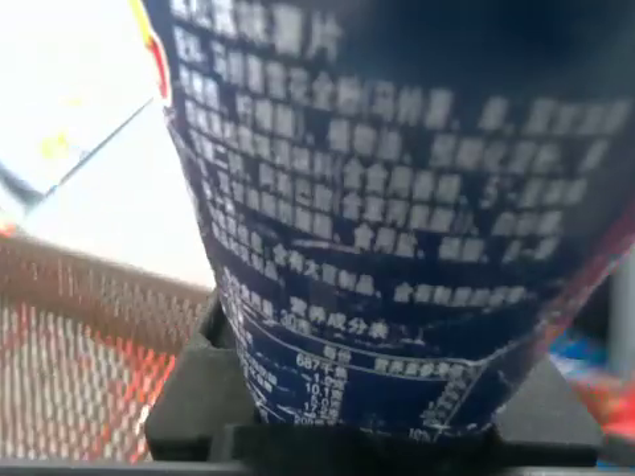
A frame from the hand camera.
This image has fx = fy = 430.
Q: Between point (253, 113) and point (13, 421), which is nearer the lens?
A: point (253, 113)
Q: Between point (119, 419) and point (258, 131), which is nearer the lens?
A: point (258, 131)
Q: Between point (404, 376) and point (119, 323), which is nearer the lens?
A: point (404, 376)
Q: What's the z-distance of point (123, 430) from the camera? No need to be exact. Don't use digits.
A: thirty-three centimetres
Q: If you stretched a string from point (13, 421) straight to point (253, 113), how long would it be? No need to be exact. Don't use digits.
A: forty centimetres
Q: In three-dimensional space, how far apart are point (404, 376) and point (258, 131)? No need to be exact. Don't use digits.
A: four centimetres
